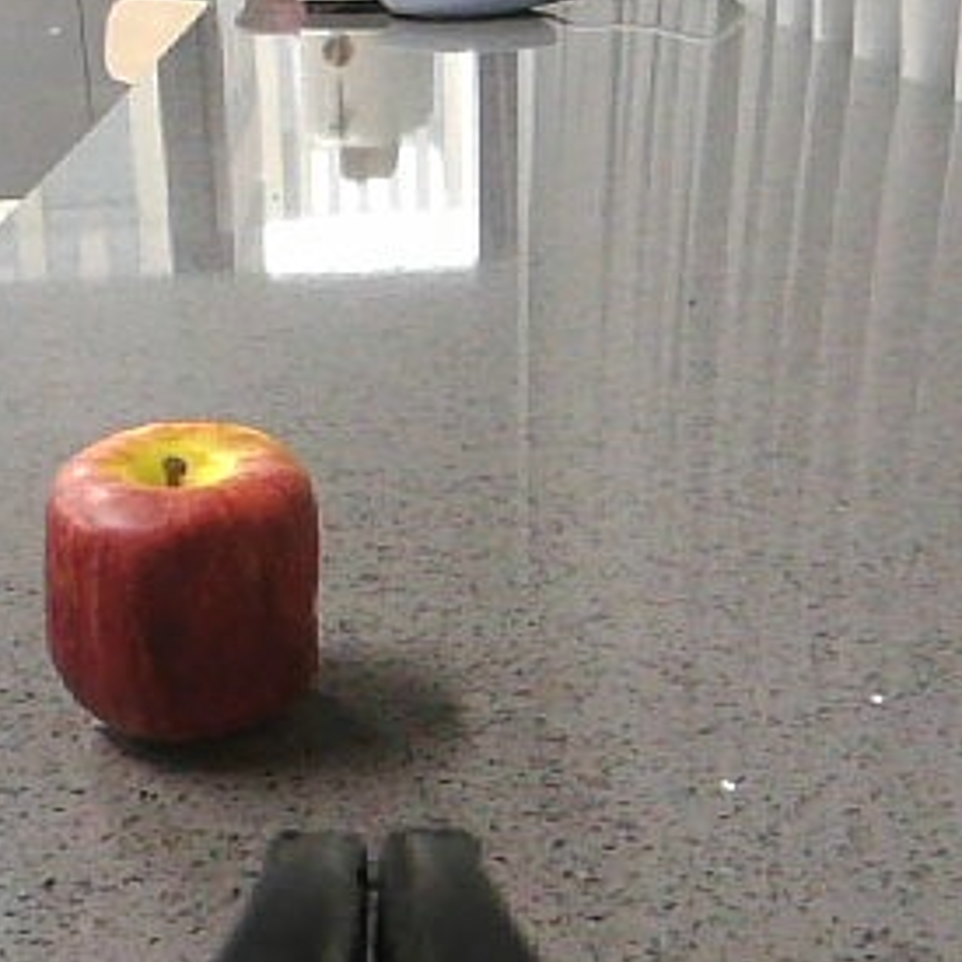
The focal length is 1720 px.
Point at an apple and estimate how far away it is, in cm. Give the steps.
Location: (187, 585)
Edges: (181, 421), (181, 743)
Size in pixels = 743 − 421 = 322 px
Physical size ≈ 7.7 cm
Distance = focal length × physical size ÷ size in pixels = 1720 × 7.7 ÷ 322 = 41.1 cm
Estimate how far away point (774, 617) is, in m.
0.458
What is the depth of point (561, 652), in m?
0.444
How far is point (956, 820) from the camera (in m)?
0.363
